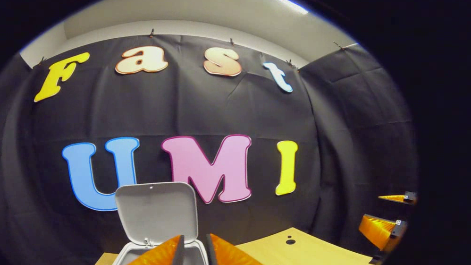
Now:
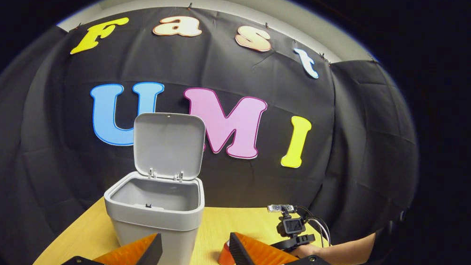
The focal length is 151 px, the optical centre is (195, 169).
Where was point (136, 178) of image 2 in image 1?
[133, 249]
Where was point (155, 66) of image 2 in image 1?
[124, 116]
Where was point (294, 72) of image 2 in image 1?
[269, 92]
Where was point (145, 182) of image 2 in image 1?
[144, 251]
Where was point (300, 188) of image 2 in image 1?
[299, 208]
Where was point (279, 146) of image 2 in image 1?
[270, 177]
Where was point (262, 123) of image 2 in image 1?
[249, 161]
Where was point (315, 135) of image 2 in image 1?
[302, 154]
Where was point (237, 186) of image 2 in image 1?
[237, 227]
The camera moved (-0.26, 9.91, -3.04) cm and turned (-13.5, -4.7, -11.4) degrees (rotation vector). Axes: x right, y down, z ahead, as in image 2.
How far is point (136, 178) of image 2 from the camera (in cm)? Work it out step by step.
In image 1: (133, 249)
Lens distortion: too large to triangulate
Depth by eye ≈ 40.9 cm
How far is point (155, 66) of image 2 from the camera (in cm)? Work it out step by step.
In image 1: (124, 116)
Lens distortion: too large to triangulate
Depth by eye ≈ 45.8 cm
